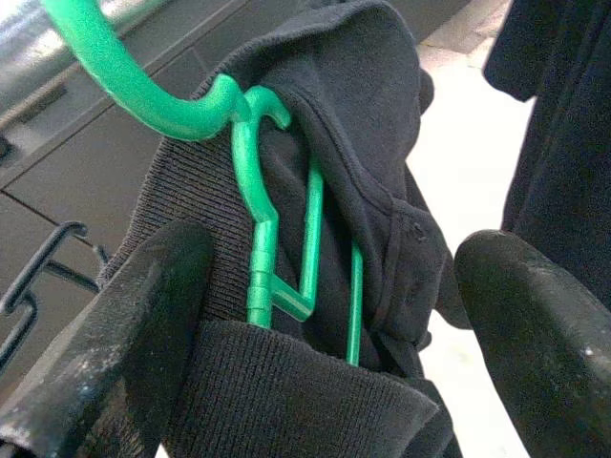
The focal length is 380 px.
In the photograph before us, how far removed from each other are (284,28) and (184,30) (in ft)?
1.928

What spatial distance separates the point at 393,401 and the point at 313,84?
3.61 inches

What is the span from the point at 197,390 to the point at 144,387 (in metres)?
0.021

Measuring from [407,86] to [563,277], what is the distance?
0.374 feet

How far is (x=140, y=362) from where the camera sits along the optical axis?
0.202 feet

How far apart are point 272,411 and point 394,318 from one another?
0.086m

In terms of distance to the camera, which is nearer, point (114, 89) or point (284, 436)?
point (114, 89)

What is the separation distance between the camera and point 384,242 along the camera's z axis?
0.148 m

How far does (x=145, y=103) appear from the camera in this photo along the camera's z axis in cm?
6.8

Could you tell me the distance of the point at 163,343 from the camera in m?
0.070

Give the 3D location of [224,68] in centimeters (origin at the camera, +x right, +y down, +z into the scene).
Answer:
(-2.1, -4.2, 9.9)

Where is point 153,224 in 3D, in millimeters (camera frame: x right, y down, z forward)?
(-39, -2, 98)

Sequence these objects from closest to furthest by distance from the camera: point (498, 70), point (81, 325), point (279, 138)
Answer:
point (81, 325)
point (279, 138)
point (498, 70)

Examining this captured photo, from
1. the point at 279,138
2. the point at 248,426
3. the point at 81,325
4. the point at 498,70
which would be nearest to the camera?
the point at 81,325

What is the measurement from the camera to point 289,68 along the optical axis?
0.372ft

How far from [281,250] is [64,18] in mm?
75

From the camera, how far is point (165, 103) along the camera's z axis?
0.071 meters

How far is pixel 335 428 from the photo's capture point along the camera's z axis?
0.091 metres

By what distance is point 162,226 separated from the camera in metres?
0.092

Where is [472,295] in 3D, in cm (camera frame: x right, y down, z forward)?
(4.0, 1.5, 9.2)

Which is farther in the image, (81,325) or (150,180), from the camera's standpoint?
(150,180)

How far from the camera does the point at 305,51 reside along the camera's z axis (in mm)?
120

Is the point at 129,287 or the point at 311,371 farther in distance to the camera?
the point at 311,371
